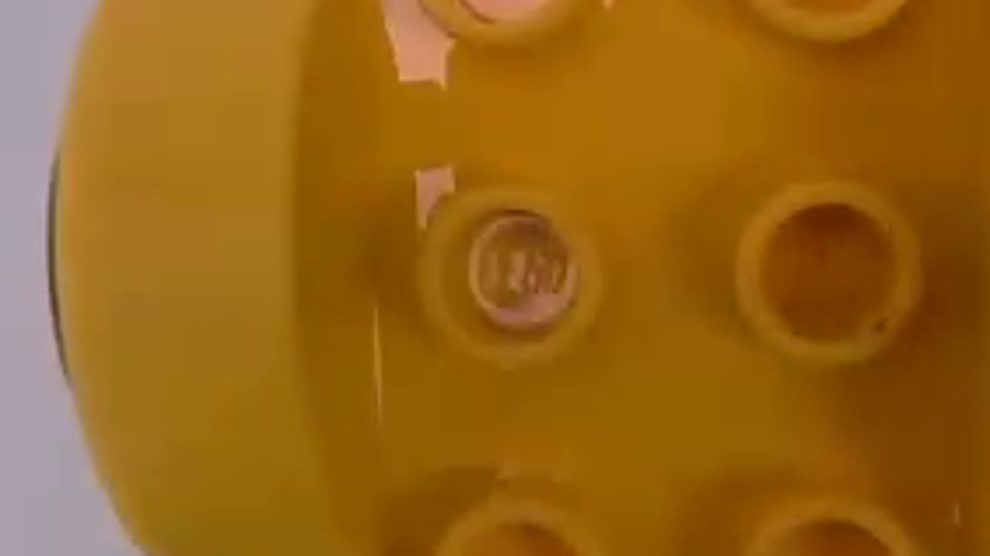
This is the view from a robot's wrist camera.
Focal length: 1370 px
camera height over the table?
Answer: 15.7 cm
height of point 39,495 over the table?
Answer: 0.0 cm
